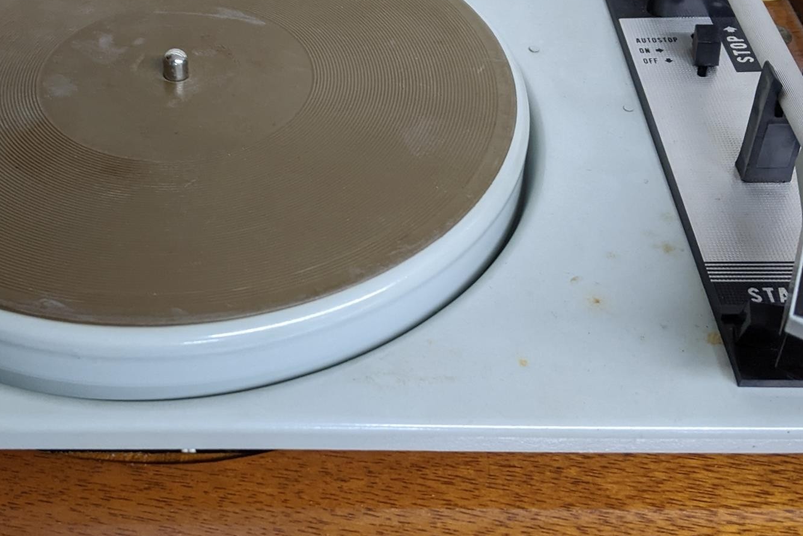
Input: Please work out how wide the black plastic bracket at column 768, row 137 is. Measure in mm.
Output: around 16 mm
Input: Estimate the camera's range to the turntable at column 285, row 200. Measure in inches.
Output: around 16.5 in
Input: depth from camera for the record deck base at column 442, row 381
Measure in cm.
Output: around 39.5 cm
